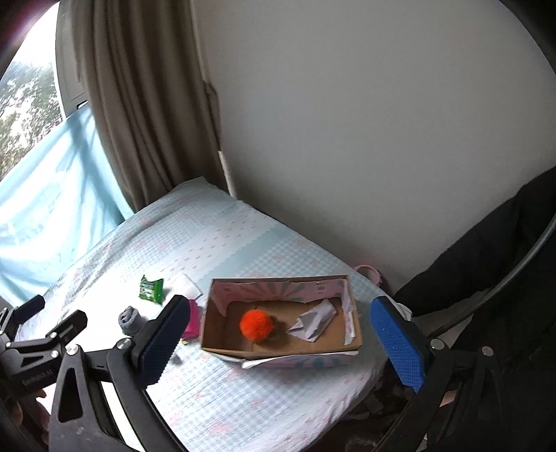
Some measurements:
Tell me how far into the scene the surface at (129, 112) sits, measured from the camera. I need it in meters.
The camera is 0.624 meters from the surface at (129, 112).
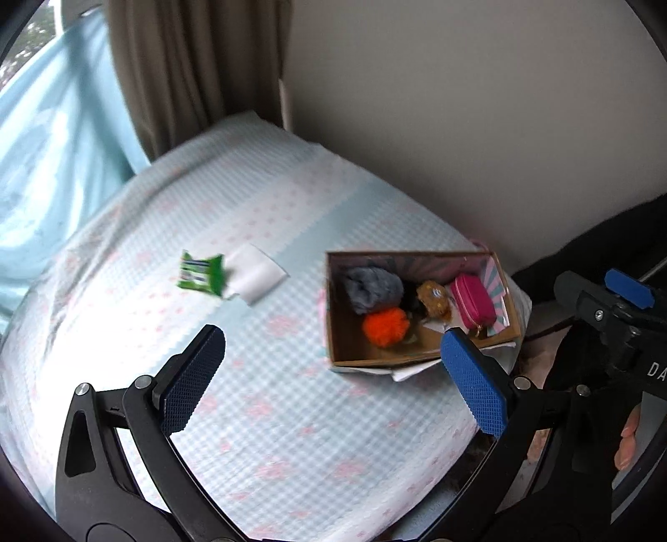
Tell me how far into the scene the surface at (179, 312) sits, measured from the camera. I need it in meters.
The camera is 0.456 meters from the surface at (179, 312).
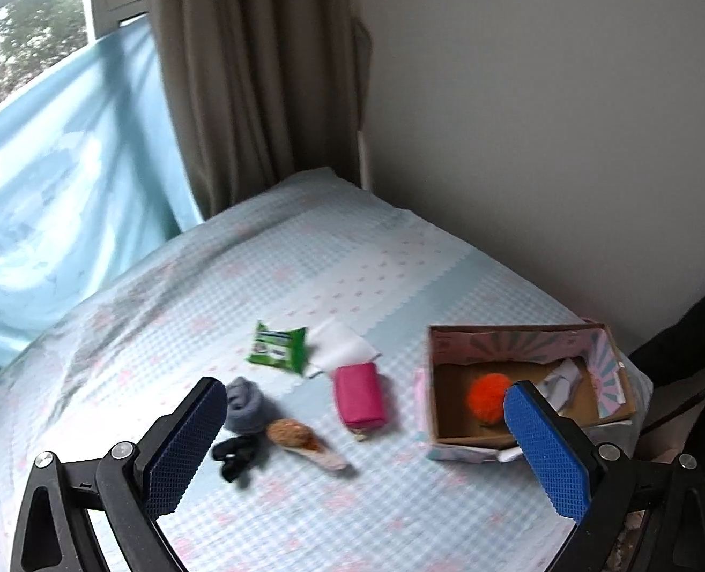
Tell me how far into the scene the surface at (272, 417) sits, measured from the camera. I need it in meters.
The camera is 0.508 meters from the surface at (272, 417).
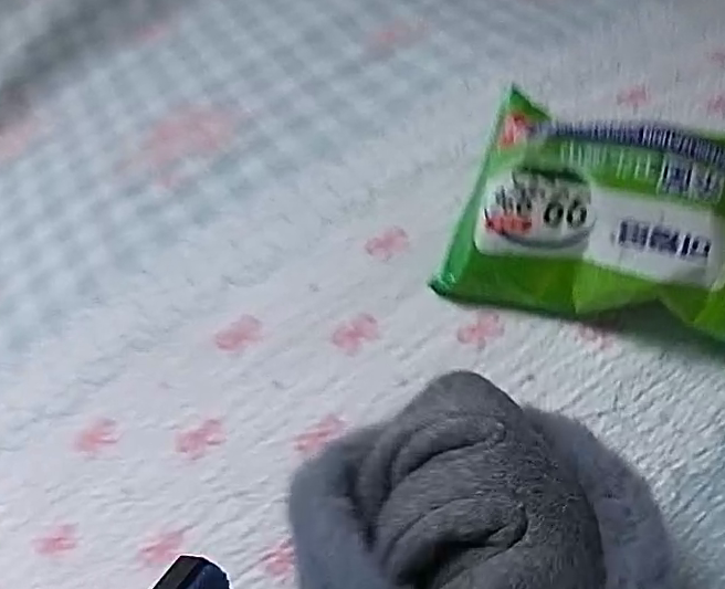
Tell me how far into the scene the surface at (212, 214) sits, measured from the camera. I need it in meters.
The camera is 0.270 meters from the surface at (212, 214).
